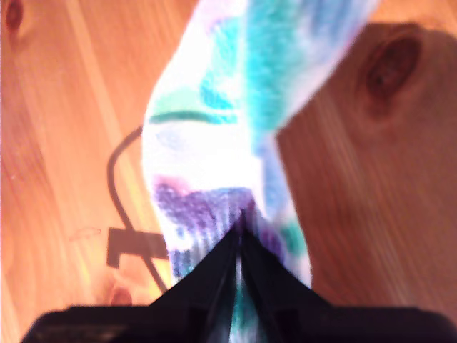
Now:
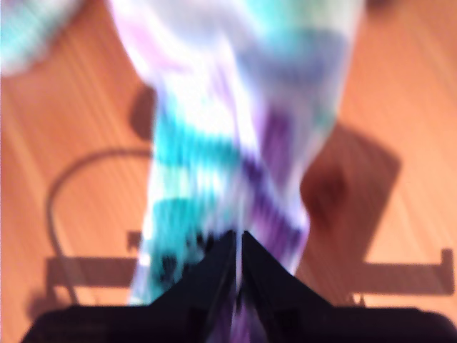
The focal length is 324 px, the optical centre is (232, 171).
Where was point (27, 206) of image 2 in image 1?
[78, 71]
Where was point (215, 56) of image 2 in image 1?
out of view
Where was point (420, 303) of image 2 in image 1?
out of view
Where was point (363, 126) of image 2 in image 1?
out of view
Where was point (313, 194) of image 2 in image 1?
[373, 71]
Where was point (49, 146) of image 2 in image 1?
[100, 10]
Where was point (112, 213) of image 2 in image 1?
[152, 81]
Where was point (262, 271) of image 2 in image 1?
on the gripper
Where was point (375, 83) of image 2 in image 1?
out of view
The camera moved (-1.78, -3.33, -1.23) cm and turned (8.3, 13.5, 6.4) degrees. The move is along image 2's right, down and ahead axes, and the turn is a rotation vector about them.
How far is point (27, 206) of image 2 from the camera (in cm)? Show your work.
Match in image 1: (78, 71)
Lens distortion: small
With the camera's turn undone = (78, 71) rotated by (-8.3, -13.5, -6.4) degrees = (-32, 133)
Parallax in y = 133 − 206 = -73 px
Pixels from centre = 133 − 171 = -38 px
Depth = (focal length × move down − pixels from centre × move ahead) / parallax = (324 × (-3.33) − (-38) × (-1.23)) / (-73) = (-1078.92 − 46.74) / (-73) = -1125.66 / (-73) = 15.4 cm
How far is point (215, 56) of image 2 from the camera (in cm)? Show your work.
Match in image 1: out of view, so can't triangulate
Estimated depth ≈ 15.4 cm
